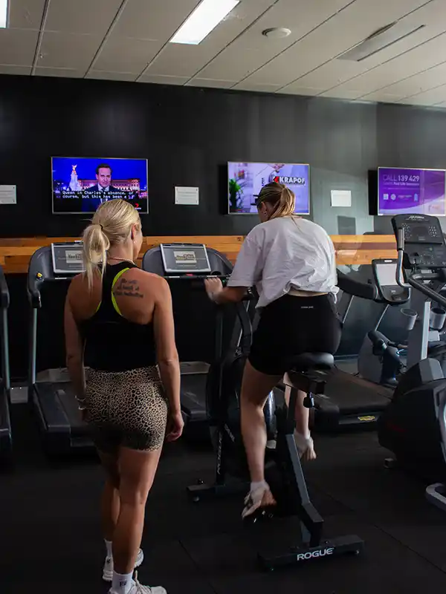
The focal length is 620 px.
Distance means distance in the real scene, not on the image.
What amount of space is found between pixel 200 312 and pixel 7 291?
7.72 feet

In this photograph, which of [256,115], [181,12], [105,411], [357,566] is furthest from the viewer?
[256,115]

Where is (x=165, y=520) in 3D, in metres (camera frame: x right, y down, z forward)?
(-0.29, 1.13, 3.13)

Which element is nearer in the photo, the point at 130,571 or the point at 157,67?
the point at 130,571

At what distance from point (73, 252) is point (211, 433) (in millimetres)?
2637

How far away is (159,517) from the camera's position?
3168 mm

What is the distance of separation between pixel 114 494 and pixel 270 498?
2.56 ft

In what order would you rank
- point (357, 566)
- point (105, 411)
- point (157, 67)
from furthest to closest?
point (157, 67), point (357, 566), point (105, 411)

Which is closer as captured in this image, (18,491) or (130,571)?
(130,571)

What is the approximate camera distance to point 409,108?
7289 millimetres

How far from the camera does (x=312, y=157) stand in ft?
22.7

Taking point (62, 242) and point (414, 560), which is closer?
point (414, 560)

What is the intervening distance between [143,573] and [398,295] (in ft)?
10.4

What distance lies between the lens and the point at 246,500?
2.83 meters

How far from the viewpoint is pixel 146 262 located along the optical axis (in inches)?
223

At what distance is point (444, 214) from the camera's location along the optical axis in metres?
7.48

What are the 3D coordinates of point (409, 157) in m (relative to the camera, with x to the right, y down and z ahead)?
(2.21, -1.65, 7.32)

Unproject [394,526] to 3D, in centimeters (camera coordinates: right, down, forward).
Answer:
(85, 114, 307)

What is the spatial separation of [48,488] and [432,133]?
605cm

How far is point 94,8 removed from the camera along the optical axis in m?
4.23

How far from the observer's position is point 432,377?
11.4 ft

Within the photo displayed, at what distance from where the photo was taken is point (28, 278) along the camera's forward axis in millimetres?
5070

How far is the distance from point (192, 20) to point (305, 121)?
257 cm
